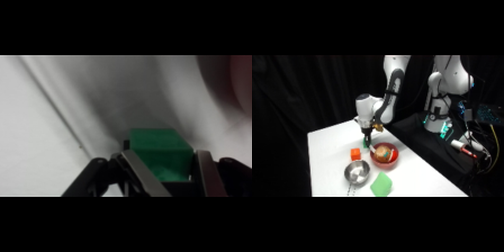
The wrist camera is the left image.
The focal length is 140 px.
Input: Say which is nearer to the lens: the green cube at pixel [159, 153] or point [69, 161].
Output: green cube at pixel [159, 153]
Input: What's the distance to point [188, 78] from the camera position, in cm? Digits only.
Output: 14.5
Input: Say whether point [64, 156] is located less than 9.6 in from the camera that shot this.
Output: Yes.
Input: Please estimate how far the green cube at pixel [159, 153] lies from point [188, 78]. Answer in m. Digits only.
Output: 0.089
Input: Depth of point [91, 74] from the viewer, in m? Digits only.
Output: 0.150
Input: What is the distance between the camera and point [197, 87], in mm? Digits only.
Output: 147
